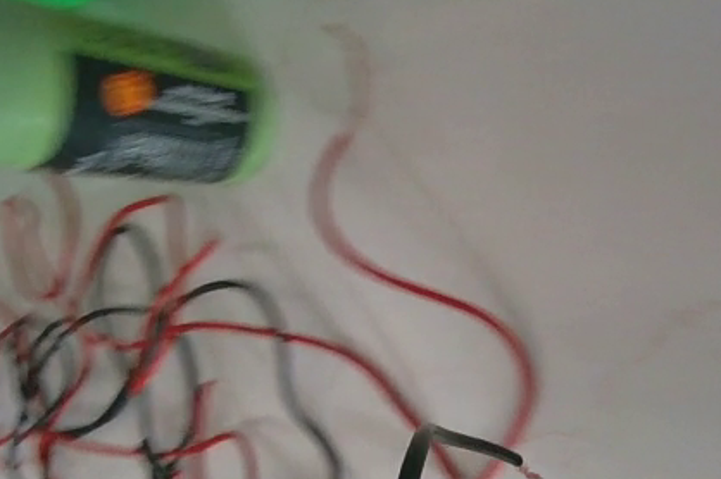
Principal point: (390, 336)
position of the black label wrt camera, x right, y down, z forward, units cm? (-7.7, -6.7, 21.0)
